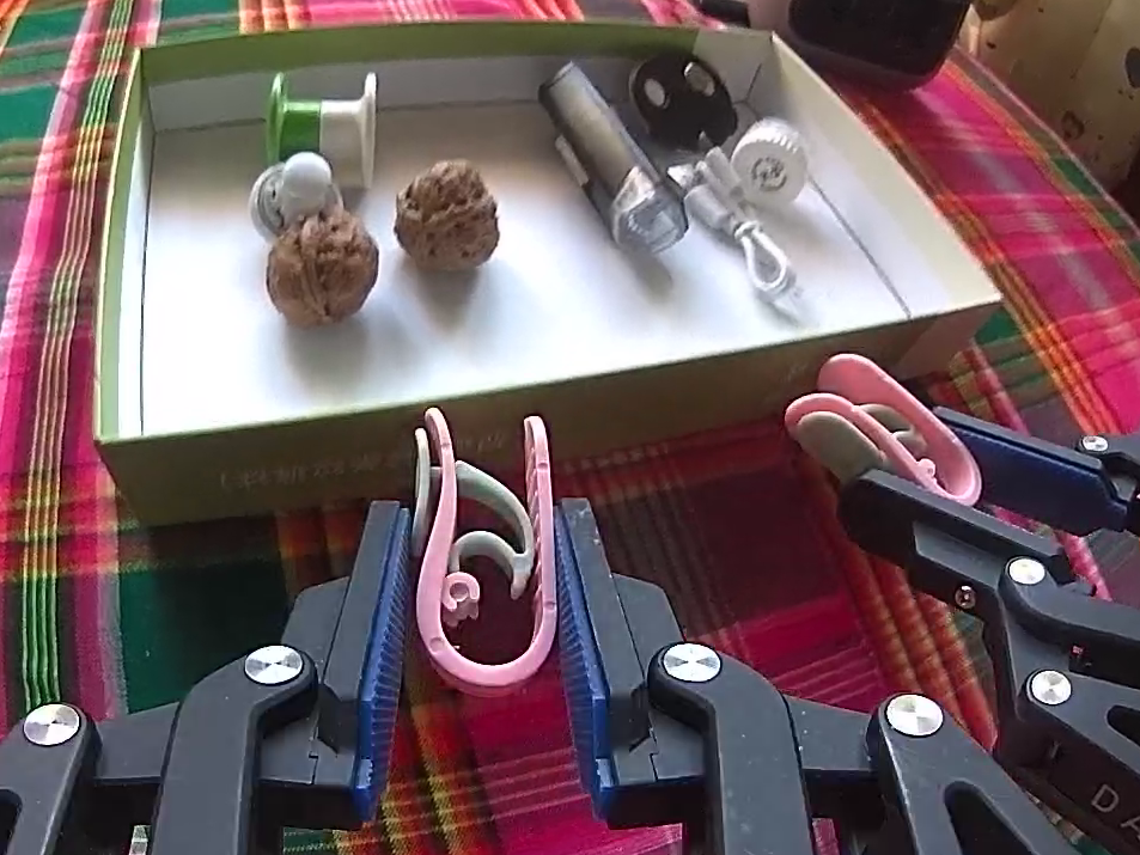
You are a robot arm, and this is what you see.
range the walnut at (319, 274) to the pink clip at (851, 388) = 0.13m
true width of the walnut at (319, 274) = 0.03m
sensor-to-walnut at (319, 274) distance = 0.17m
